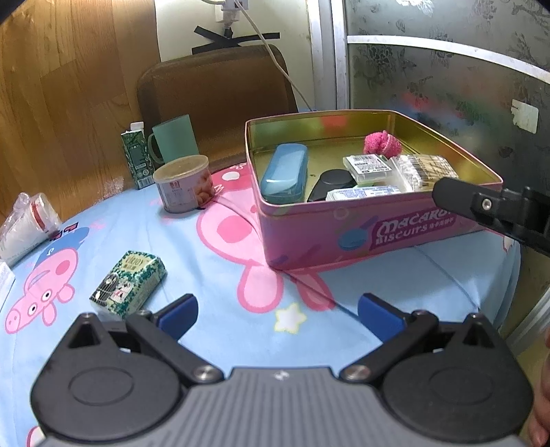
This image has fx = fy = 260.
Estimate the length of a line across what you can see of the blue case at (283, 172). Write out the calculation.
True size ~ 5.6 cm
Opposite edges: (264, 172), (307, 174)
Size in pixels = sqrt((307 - 264)**2 + (174 - 172)**2) = 43 px
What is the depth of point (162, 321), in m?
0.09
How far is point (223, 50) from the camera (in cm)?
45.1
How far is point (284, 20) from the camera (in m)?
0.49
